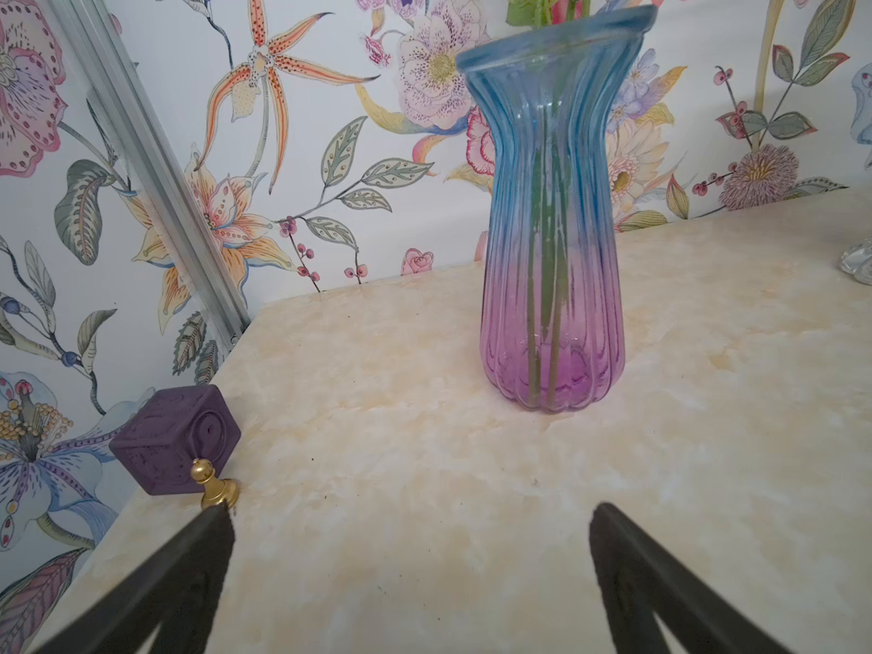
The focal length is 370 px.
Tell me the along-axis distance from the gripper's tips to the stem at (44, 521). Report lengths in mm.

~128 mm

To get the tool pointing straight at the blue vase, which way do I go and by how much (mm)?

Right 66 mm and up 106 mm

From the jaws, how far left or right is the stem at (44, 521) (mm)?

Left 290 mm

